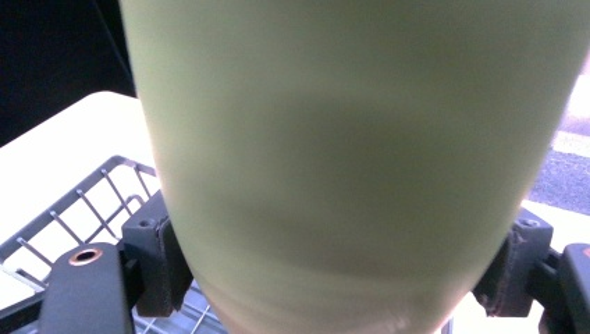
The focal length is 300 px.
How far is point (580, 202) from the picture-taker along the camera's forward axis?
1.116 m

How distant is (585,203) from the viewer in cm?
111.0

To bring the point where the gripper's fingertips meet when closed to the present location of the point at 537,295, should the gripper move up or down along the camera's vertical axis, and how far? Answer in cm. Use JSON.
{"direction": "down", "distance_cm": 2.1}

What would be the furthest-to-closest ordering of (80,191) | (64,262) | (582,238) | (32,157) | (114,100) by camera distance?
(114,100) > (32,157) > (582,238) > (80,191) > (64,262)

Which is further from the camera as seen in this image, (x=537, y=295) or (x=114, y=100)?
(x=114, y=100)

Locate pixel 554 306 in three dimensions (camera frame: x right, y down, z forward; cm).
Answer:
(5.6, 3.0, 6.5)

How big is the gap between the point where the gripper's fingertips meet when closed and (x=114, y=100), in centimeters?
46.3

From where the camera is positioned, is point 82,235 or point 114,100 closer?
point 82,235

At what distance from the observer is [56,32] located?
1.024 m

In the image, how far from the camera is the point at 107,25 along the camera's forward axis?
1200 mm

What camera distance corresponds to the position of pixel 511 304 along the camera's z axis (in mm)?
73

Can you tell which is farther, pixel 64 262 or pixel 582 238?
pixel 582 238

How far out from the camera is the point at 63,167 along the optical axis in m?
0.359

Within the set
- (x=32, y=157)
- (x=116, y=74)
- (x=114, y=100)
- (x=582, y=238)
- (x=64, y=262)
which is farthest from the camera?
(x=116, y=74)

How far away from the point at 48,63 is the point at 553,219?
136.9 cm

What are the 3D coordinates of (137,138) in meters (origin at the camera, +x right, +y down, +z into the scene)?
(-0.206, -0.039, 0.395)

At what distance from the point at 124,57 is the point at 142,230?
1508 mm

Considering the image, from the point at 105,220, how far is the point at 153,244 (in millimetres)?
215

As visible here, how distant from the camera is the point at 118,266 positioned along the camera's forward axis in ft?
0.203

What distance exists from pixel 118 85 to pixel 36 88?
1.106ft

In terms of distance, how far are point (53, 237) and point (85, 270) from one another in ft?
0.981

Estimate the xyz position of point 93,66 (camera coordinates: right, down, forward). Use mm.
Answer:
(-788, -401, 1181)

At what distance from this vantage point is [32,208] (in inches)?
12.42

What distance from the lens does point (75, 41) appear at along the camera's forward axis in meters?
1.091

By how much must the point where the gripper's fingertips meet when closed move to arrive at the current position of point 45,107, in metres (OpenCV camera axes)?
(-0.868, -0.215, 0.922)

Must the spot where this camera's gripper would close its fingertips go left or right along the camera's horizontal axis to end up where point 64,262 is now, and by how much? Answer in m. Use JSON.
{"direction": "left", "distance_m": 0.056}

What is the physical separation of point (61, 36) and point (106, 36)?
0.187m
